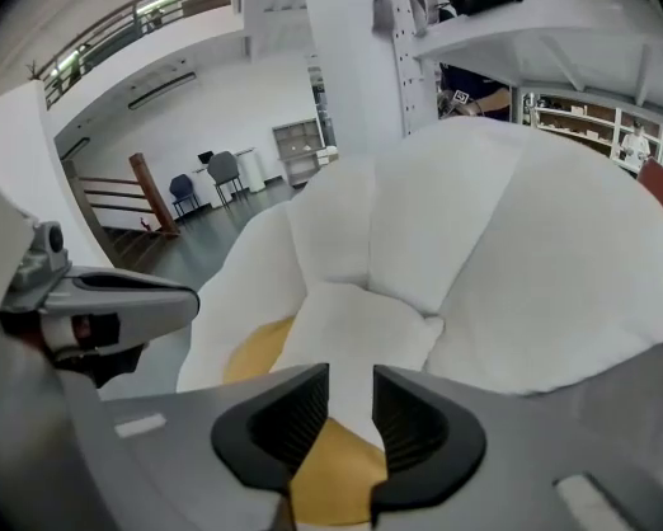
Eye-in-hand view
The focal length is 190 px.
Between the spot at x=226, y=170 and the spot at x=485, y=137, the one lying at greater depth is the spot at x=226, y=170.
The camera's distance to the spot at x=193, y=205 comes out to 3.12m.
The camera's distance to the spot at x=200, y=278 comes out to 1.18m.
